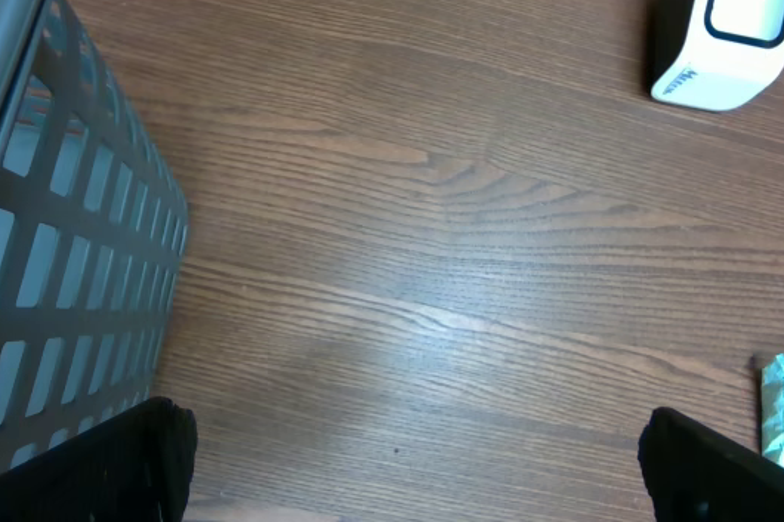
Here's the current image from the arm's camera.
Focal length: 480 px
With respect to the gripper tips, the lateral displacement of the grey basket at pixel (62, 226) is 11.3 cm to the left.
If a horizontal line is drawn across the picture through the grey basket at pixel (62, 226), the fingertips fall below it.
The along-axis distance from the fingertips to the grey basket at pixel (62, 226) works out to 7.2 cm.
